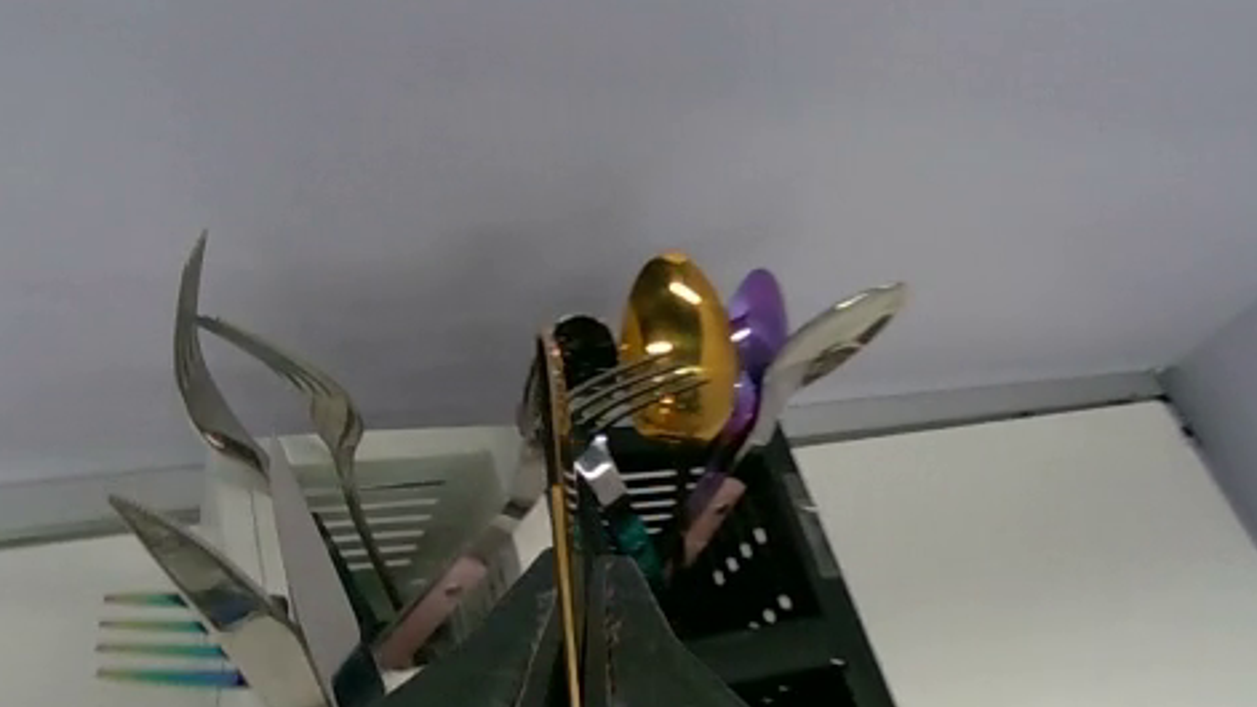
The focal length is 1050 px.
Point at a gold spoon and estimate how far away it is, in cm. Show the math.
Position in the image: (676, 318)
Edge pixels: (659, 253), (693, 442)
Size in the image = √((693 − 659)² + (442 − 253)²) = 192 px
Real size ≈ 6.8 cm
Depth = focal length × real size / size in the image = 1050 × 6.8 / 192 = 37.2 cm
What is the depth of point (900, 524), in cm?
58.9
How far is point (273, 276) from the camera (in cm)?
38.2
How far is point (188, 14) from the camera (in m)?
0.279
